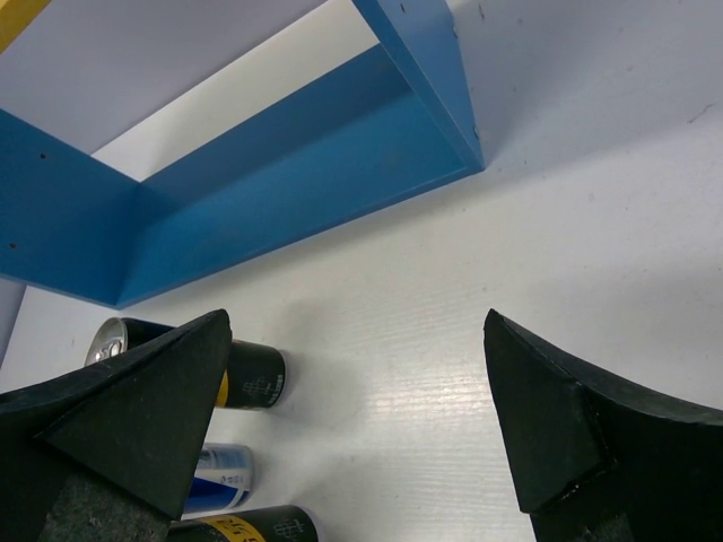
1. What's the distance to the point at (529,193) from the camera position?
~33.2 centimeters.
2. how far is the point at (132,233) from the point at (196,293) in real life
~19.1 centimeters.
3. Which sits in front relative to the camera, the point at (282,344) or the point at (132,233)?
The point at (282,344).
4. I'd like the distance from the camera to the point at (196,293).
~50.9 centimeters.
